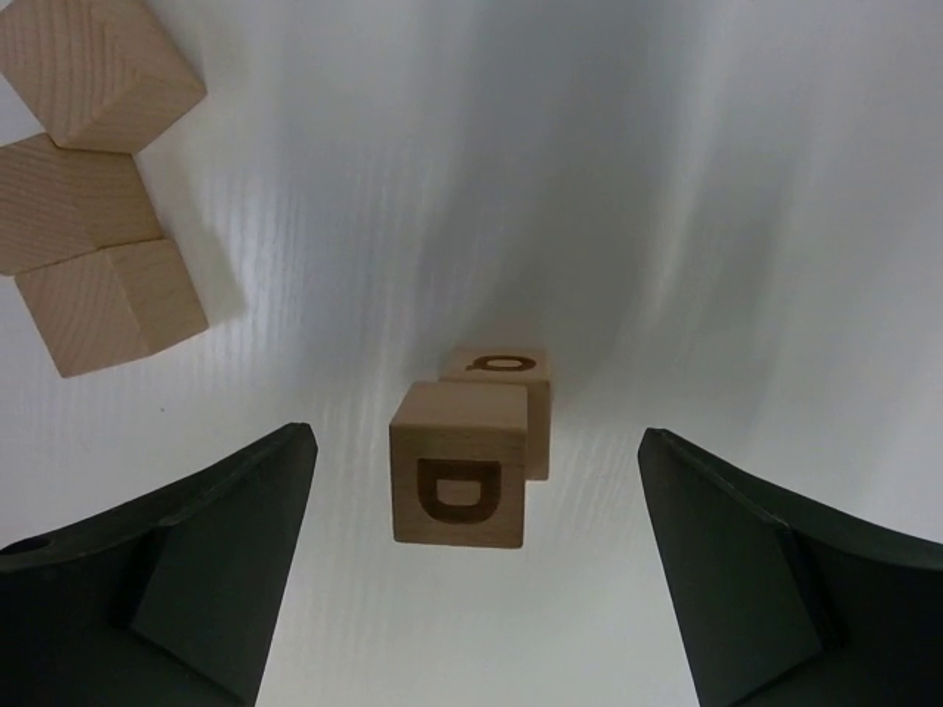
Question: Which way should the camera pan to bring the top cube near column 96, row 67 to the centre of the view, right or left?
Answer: Left

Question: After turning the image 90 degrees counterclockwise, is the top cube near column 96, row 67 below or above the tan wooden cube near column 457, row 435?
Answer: Below

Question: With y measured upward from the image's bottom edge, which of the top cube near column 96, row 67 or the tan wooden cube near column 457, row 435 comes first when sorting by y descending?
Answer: The top cube

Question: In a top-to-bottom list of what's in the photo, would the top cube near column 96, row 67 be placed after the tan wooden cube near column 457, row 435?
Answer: No

